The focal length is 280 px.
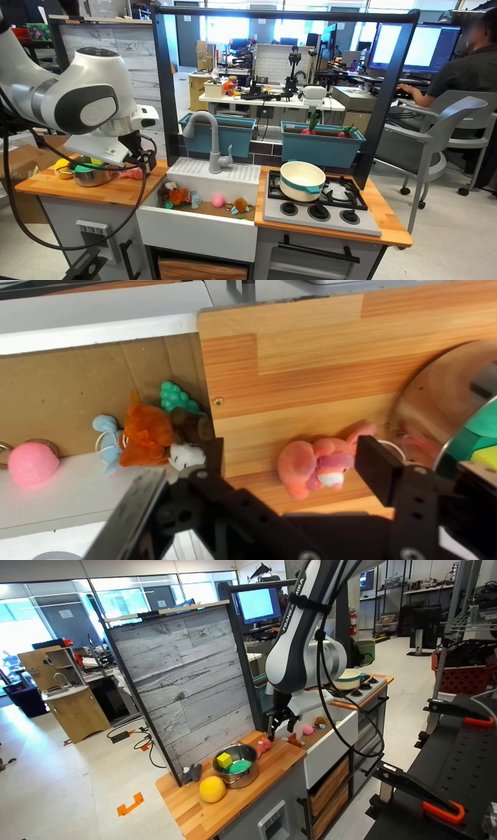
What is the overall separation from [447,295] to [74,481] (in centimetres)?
33.8

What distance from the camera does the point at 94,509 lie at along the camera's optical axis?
0.793ft

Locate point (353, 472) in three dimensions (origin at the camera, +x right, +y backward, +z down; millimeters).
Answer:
(95, -258, 47)

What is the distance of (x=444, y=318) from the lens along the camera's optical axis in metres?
0.192

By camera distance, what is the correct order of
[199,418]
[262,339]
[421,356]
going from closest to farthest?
[262,339] < [421,356] < [199,418]

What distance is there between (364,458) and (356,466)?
0.039ft

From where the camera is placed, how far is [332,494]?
26.9 centimetres

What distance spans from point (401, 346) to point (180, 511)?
181 millimetres

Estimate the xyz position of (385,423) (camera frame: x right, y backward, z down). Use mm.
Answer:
(112, -233, 2)

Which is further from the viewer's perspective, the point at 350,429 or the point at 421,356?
the point at 350,429

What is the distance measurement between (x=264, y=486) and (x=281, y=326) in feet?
0.448

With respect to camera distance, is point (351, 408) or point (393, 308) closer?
point (393, 308)

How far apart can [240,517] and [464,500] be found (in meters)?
0.090

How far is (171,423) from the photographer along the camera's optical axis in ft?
0.861

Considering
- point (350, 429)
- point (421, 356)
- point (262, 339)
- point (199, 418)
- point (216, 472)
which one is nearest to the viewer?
point (216, 472)

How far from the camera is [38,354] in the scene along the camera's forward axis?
9.85 inches

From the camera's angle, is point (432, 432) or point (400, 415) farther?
point (400, 415)

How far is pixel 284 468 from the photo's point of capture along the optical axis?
235mm

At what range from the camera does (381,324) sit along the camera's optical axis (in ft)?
0.615

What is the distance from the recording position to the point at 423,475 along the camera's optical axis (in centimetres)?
11.6

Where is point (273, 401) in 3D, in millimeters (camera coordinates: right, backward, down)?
(18, -206, -14)

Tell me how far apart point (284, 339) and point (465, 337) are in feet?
0.427

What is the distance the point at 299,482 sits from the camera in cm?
23.4
